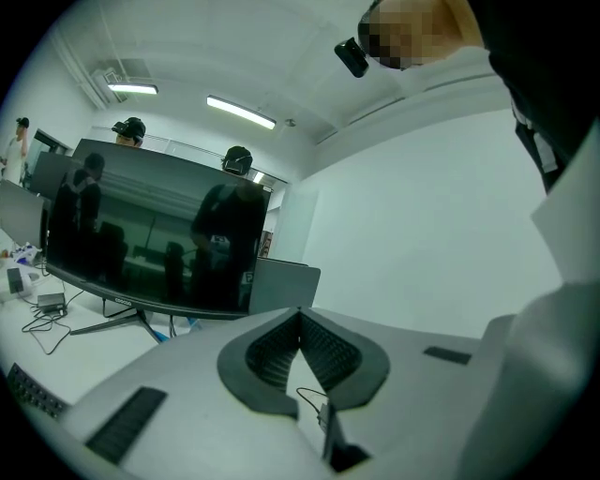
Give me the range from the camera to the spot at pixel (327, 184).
2127 mm or so.
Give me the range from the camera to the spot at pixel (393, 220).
1177 mm or so.
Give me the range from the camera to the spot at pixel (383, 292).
1126 mm or so.
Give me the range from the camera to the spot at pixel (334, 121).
2120 mm or so.
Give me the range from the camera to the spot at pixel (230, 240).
321 mm or so.
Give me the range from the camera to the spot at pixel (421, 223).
952 mm or so.
